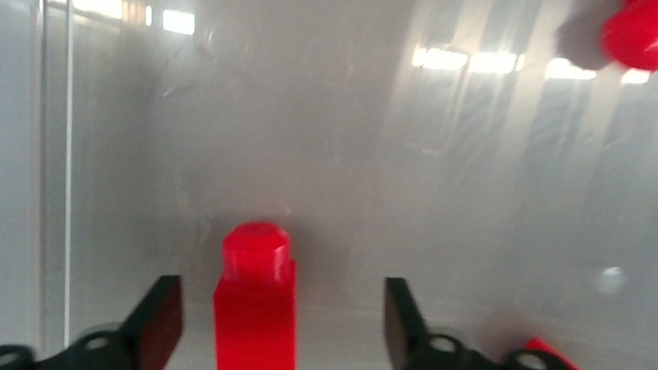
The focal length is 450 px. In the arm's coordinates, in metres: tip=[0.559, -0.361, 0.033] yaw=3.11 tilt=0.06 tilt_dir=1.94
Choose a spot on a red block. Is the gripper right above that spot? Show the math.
Red block: pixel (255, 317)
Going straight down, the gripper lands at: (282, 312)
Gap right in the image ≈ -0.010 m
Gap up in the image ≈ -0.001 m
Image right, in the arm's axes = (cos(yaw), sin(yaw)) = (cos(3.11), sin(3.11)) = (-1.000, 0.032)
Image up, in the arm's axes = (-sin(yaw), cos(yaw)) = (-0.032, -1.000)
Move = gap right × image right + gap up × image up = -0.010 × (-1.000, 0.032) + (-0.001) × (-0.032, -1.000) = (0.010, 0.001) m
Goal = tip + move = (0.559, -0.361) + (0.010, 0.001) = (0.569, -0.360) m
Distance to move = √(0.010² + 0.001²) = 0.010 m
Lined up (within 0.02 m)? 0.010 < 0.02, so yes
